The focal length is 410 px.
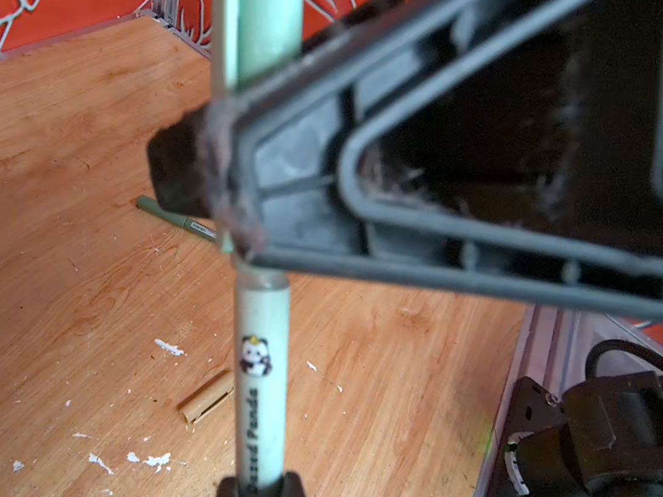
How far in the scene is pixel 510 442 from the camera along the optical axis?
0.440m

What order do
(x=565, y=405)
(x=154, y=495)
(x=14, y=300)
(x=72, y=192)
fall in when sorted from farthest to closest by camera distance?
(x=72, y=192), (x=565, y=405), (x=14, y=300), (x=154, y=495)

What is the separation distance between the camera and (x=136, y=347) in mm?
337

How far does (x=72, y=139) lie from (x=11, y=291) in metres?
0.199

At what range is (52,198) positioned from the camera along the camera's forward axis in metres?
0.383

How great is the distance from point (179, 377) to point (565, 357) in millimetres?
471

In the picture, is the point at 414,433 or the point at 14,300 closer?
the point at 14,300

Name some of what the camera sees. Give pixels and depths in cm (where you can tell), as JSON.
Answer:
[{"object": "dark green pen", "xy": [174, 217]}, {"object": "pale mint pen", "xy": [263, 394], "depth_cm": 7.7}]

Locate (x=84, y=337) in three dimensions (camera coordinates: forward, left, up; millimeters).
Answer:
(321, 216, -73)

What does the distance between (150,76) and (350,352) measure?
1.483ft

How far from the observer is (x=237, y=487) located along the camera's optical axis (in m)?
0.083

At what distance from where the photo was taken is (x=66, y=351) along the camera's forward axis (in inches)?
12.15

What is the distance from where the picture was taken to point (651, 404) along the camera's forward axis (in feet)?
1.117

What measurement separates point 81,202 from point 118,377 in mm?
190

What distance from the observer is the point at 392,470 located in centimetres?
37.8

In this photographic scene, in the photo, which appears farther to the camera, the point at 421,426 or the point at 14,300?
the point at 421,426

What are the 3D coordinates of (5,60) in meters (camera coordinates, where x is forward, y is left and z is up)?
(0.465, 0.421, 0.230)

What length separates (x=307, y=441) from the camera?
1.176 feet
